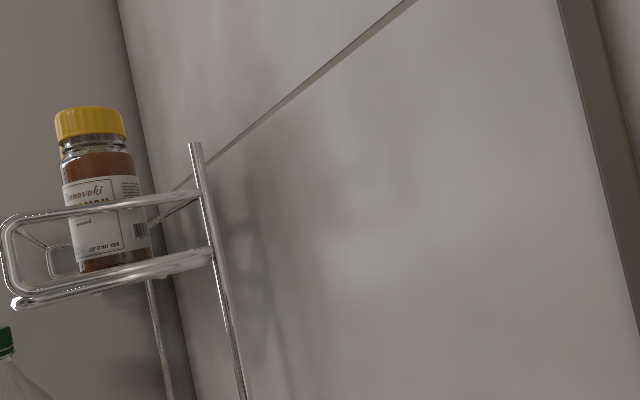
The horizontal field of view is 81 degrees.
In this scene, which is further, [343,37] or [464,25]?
[343,37]

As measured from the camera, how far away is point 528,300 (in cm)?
10.8

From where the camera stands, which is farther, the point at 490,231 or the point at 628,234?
the point at 490,231

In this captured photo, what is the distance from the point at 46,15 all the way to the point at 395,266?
57.7 centimetres

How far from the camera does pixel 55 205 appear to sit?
1.524ft

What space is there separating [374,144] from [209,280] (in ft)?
0.916

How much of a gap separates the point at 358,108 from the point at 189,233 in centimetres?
30.9

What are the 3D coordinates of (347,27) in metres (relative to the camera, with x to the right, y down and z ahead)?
(0.011, -0.070, 0.153)

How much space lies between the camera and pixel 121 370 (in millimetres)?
475

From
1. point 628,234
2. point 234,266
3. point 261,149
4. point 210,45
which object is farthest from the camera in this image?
point 234,266

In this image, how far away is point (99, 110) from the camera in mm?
237

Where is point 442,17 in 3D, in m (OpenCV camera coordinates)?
(0.038, -0.056, 0.117)

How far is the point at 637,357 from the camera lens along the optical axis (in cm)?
8.9

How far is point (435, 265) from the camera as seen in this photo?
135 mm

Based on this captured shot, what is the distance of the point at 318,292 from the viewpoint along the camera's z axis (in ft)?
0.671

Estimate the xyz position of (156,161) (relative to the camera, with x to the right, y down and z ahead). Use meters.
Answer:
(-0.212, -0.050, 0.490)

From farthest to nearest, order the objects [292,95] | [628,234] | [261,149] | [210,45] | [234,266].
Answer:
[234,266], [210,45], [261,149], [292,95], [628,234]

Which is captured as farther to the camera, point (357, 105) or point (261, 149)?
point (261, 149)

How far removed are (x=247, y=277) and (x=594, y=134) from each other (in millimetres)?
246

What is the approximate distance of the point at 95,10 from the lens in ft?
1.712

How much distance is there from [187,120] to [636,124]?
13.20 inches

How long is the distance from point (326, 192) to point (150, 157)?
412 mm

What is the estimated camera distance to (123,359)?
0.478 m
